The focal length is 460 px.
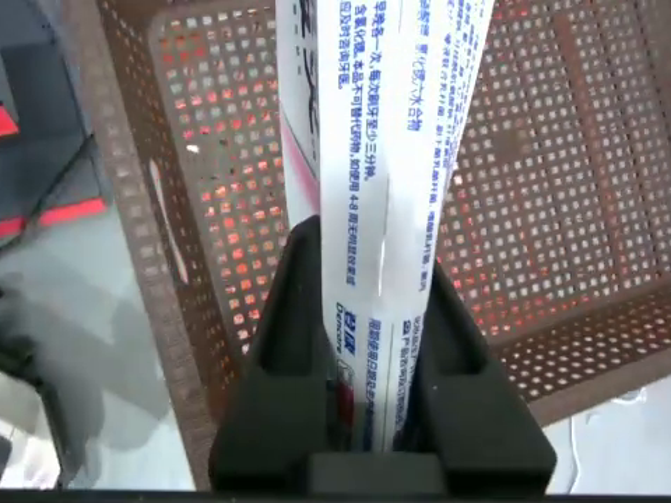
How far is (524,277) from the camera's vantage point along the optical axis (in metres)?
0.367

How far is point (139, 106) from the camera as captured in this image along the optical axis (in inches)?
10.38

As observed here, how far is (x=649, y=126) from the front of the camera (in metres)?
0.397

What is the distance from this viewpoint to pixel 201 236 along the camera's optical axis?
1.027 feet

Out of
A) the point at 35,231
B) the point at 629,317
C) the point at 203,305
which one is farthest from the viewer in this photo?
the point at 35,231

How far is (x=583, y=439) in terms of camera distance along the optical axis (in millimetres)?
1199

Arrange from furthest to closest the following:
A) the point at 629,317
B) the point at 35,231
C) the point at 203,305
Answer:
the point at 35,231
the point at 629,317
the point at 203,305

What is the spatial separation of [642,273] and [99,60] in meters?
0.432

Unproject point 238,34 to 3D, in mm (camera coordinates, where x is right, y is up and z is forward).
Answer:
(-70, 156, 323)

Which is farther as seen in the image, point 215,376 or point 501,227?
point 501,227

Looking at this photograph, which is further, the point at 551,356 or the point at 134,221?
the point at 551,356

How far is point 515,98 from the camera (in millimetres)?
367

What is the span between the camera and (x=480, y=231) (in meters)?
0.359

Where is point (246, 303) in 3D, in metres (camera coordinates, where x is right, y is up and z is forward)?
(-0.062, -0.036, 0.318)

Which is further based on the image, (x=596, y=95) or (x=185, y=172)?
(x=596, y=95)

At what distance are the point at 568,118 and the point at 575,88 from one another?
0.026 meters

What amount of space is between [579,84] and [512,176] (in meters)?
0.102

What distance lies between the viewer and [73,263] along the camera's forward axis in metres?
1.001

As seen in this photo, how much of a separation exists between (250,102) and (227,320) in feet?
0.508

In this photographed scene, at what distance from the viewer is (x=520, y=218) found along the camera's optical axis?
1.206 ft

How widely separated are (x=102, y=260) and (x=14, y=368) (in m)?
0.272

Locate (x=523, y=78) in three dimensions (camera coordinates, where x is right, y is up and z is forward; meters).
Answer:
(0.151, 0.139, 0.370)

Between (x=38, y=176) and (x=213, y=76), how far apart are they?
0.842 meters
